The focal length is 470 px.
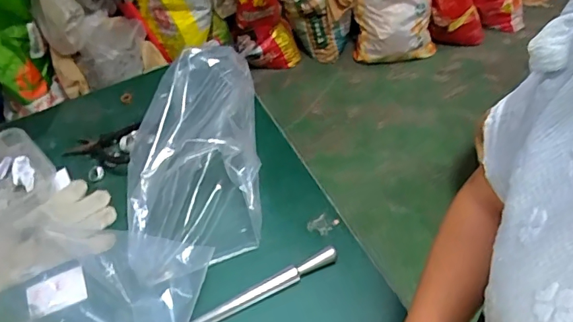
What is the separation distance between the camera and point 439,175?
1.664 meters

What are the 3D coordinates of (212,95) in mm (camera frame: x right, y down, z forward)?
(-118, -104, 739)

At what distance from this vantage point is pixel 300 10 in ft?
6.658

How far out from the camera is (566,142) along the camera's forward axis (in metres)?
0.263

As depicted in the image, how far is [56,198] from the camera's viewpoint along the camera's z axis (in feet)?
2.370

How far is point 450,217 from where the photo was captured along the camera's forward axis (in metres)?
0.443

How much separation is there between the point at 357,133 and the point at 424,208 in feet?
1.284

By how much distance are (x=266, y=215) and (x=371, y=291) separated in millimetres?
181

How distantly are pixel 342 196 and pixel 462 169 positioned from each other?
0.473 m

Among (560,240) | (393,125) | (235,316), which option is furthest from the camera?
(393,125)

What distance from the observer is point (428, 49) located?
2096mm

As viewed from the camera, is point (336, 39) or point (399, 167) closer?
point (399, 167)

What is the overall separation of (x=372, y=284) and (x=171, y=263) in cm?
27.2

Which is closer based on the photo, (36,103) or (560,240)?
(560,240)

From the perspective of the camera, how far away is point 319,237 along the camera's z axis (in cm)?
66.0

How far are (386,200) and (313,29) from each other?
89.7 centimetres

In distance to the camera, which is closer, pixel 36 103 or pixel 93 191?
pixel 93 191

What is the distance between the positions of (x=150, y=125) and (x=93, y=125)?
10.6 cm

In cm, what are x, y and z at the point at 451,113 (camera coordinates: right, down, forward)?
(65.9, -19.2, 186.6)

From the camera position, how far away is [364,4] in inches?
80.12

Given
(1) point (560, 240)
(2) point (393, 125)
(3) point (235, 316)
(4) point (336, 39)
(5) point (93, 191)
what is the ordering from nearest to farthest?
(1) point (560, 240) → (3) point (235, 316) → (5) point (93, 191) → (2) point (393, 125) → (4) point (336, 39)

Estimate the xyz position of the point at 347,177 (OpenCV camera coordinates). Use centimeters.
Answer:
(21.2, 5.8, 162.0)

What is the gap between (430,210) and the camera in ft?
5.278
